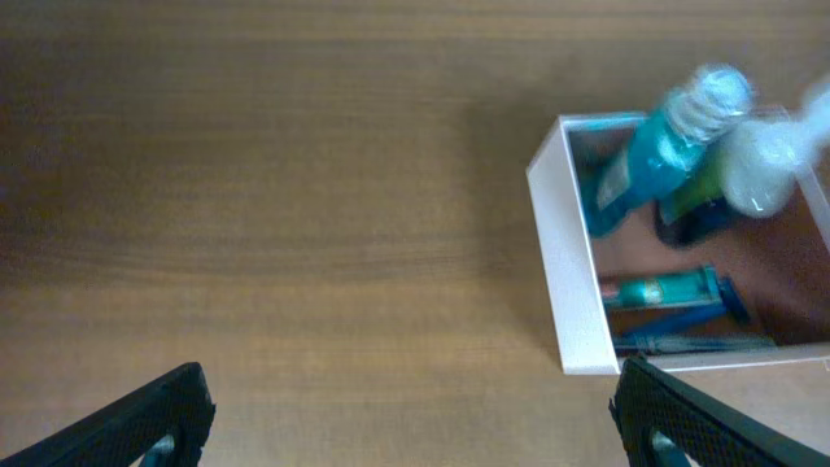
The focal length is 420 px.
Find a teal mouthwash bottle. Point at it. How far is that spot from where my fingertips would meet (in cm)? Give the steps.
Where the fingertips would meet: at (412, 383), depth ≈ 9.5 cm
Teal mouthwash bottle: at (707, 105), depth ≈ 24.3 cm
Forward = object depth - fingertip depth = 24.3 - 9.5 = 14.8 cm
Right of the fingertips ≈ 17.0 cm
Down from the fingertips ≈ -10.9 cm
Straight-line distance = √(forward² + right² + down²) = √(14.8² + 17.0² + (-10.9)²) = 25.0 cm
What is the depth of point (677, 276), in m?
0.377
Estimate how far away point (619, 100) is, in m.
0.452
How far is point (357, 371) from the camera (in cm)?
35.2
